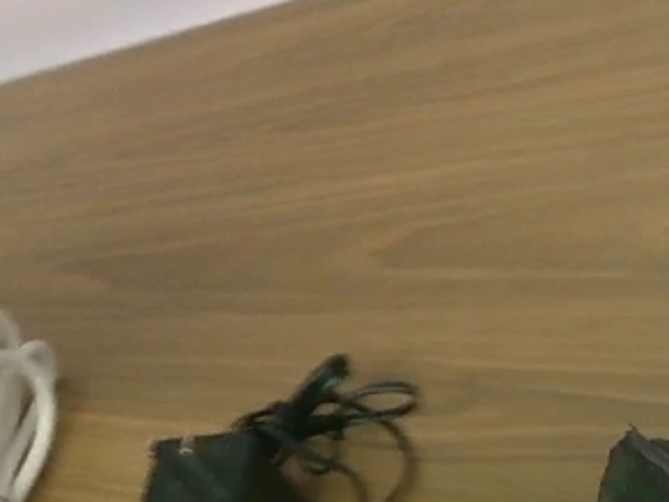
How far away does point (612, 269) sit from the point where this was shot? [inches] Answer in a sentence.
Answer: The z-distance from the camera to point (612, 269) is 12.6 in.
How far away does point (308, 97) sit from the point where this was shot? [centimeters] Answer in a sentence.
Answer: Seen from the camera, point (308, 97) lies at a depth of 48.0 cm.
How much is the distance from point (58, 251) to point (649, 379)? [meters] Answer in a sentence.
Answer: Between point (58, 251) and point (649, 379), the distance is 0.316 m.
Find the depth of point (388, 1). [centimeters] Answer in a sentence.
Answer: Point (388, 1) lies at roughly 51.4 cm from the camera.
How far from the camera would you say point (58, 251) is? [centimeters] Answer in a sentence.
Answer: From where the picture was taken, point (58, 251) is about 48.4 cm away.
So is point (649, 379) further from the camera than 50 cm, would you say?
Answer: no
